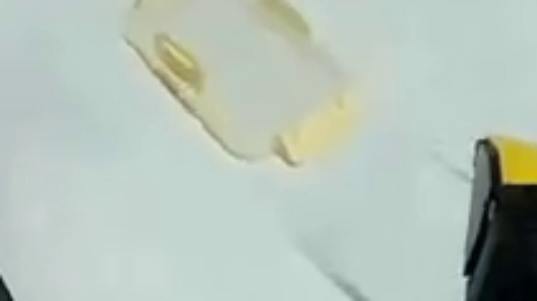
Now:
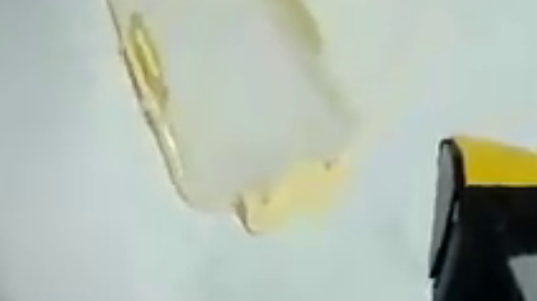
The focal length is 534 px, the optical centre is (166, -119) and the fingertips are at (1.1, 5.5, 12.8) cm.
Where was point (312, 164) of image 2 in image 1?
[327, 106]
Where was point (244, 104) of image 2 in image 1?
[259, 81]
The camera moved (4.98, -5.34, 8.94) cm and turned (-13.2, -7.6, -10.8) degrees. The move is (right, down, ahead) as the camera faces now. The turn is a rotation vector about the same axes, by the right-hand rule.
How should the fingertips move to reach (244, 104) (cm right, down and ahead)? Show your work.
Same point in image 1: (259, 81)
Lens distortion: significant, but it mostly cancels in the depth
Corrected for the turn = (259, 81) rotated by (13.2, 7.6, 10.8) degrees = (299, -27)
Parallax in y = -27 - 104 = -131 px
Pixels from centre = -27 - (-119) = 92 px
Depth = (focal length * move down - pixels from centre * move ahead) / parallax = (534 * (-5.34) - 92 * 8.94) / (-131) = (-2851.56 - 822.48) / (-131) = -3674.04 / (-131) = 28.0 cm
Right of the camera ~ 4.4 cm
Down from the camera ~ 12.6 cm
From the fingertips = (right, down, depth) - fingertips = (4.4, 12.6, 28.0) - (1.1, 5.5, 12.8) = (3.3, 7.1, 15.2) cm
Between the fingers? no
